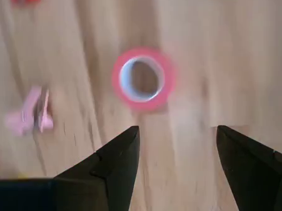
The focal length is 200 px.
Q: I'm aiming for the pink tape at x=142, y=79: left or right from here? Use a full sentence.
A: Relative to the gripper, the pink tape at x=142, y=79 is on the left.
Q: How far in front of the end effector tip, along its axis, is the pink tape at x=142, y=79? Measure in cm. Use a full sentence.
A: Projected onto the approach axis, the distance from the fingertips to the pink tape at x=142, y=79 comes to 11.5 cm.
